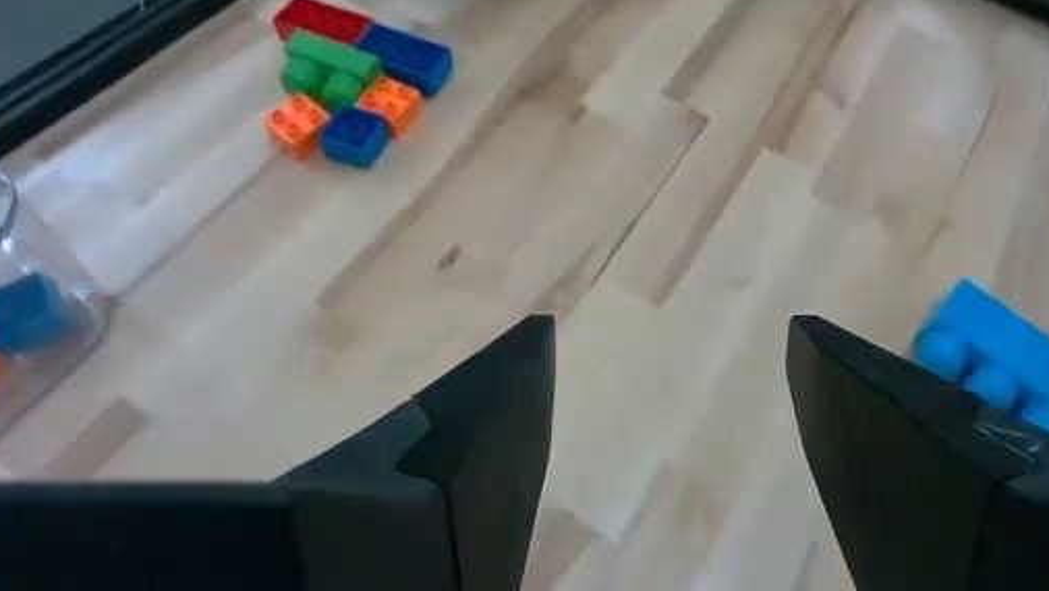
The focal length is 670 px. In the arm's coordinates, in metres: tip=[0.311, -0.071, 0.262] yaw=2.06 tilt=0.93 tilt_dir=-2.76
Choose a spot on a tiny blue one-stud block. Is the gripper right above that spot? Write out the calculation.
Tiny blue one-stud block: at (23, 320)
Where the gripper would land: (558, 552)
Gap right in the image: about -0.283 m
Gap up in the image: about 0.101 m
Image right, in the arm's axes = (cos(yaw), sin(yaw)) = (cos(2.06), sin(2.06)) = (-0.470, 0.883)
Image up, in the arm's axes = (-sin(yaw), cos(yaw)) = (-0.883, -0.470)
Move = gap right * image right + gap up * image up = -0.283 * (-0.470, 0.883) + 0.101 * (-0.883, -0.470) = (0.044, -0.297) m
Target = tip + move = (0.311, -0.071) + (0.044, -0.297) = (0.355, -0.368) m
Distance to move = sqrt(0.044^2 + (-0.297)^2) = 0.300 m
Lined up (within 0.02 m)? 0.300 >= 0.02, so no
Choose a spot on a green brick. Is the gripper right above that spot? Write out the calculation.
Green brick: at (309, 48)
Where the gripper would land: (558, 552)
Gap right in the image: about -0.185 m
Gap up in the image: about 0.304 m
Image right, in the arm's axes = (cos(yaw), sin(yaw)) = (cos(2.06), sin(2.06)) = (-0.470, 0.883)
Image up, in the arm's axes = (-sin(yaw), cos(yaw)) = (-0.883, -0.470)
Move = gap right * image right + gap up * image up = -0.185 * (-0.470, 0.883) + 0.304 * (-0.883, -0.470) = (-0.181, -0.306) m
Target = tip + move = (0.311, -0.071) + (-0.181, -0.306) = (0.130, -0.377) m
Distance to move = sqrt((-0.181)^2 + (-0.306)^2) = 0.356 m
Lined up (within 0.02 m)? 0.356 >= 0.02, so no
